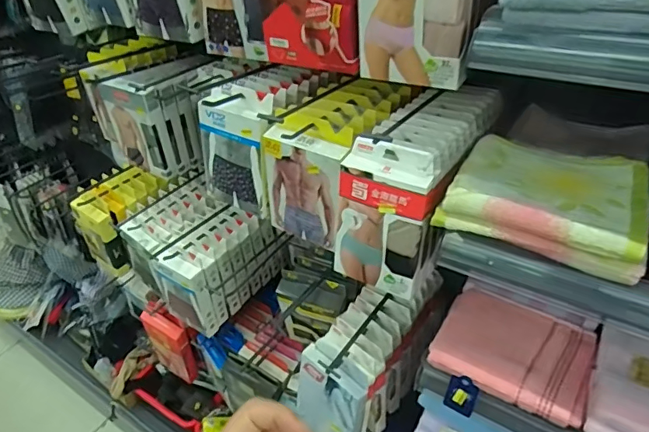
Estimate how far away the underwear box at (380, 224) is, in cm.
63.1
